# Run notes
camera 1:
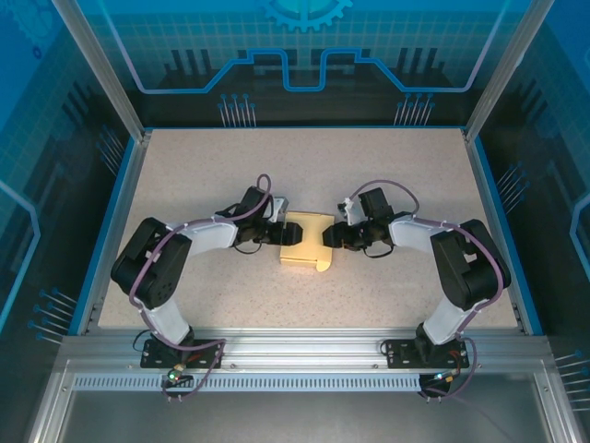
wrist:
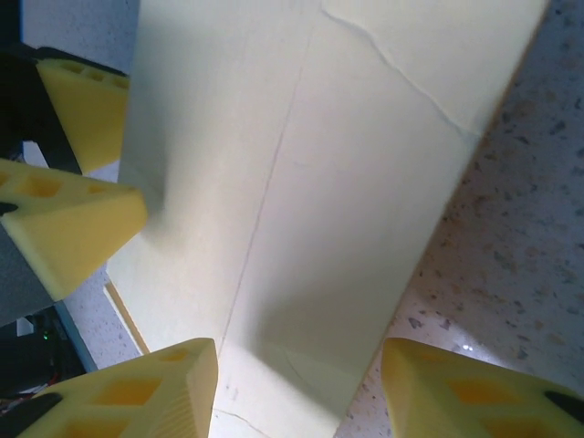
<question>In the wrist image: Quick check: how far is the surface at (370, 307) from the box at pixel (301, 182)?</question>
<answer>3.4cm</answer>
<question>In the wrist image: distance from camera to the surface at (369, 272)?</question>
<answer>8.1cm</answer>
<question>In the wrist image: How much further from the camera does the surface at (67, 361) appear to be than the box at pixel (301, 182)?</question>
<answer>31.4cm</answer>
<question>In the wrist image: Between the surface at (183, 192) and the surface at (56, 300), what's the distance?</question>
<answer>5.2cm</answer>
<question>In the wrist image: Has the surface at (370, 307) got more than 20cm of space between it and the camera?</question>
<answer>no</answer>
